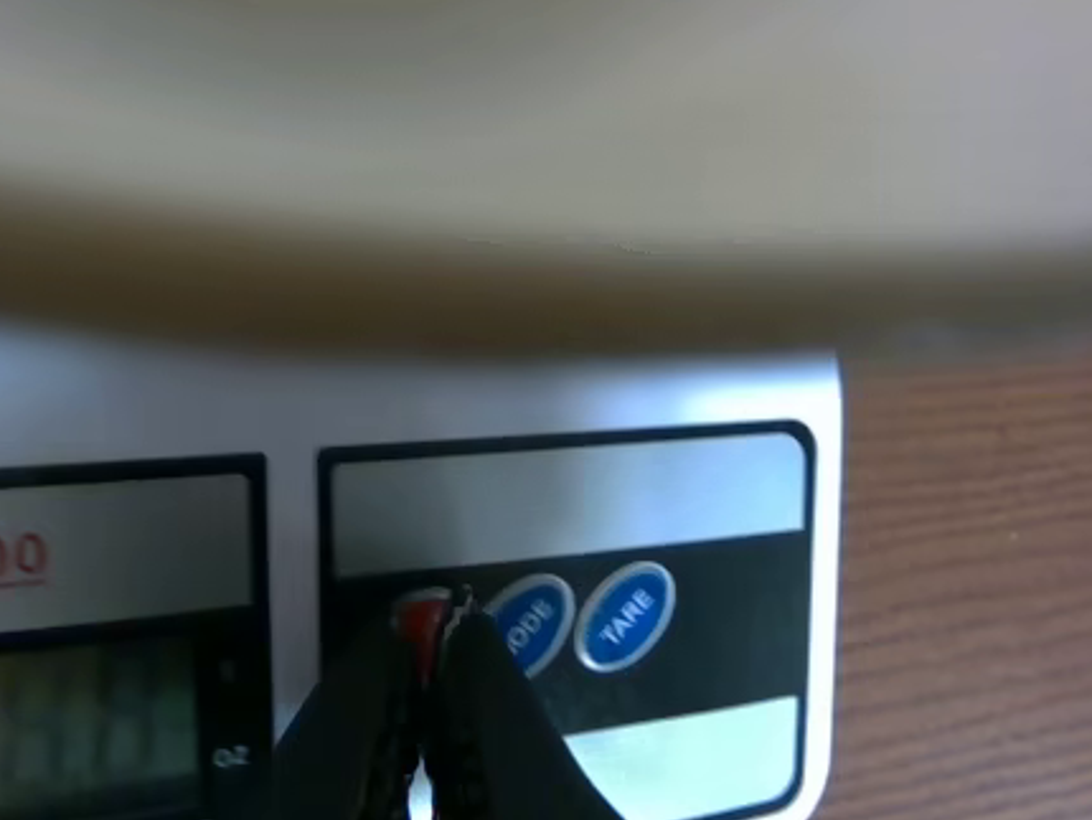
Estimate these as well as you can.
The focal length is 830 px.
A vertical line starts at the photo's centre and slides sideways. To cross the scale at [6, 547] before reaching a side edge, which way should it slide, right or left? left
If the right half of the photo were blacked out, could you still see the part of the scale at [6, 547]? yes
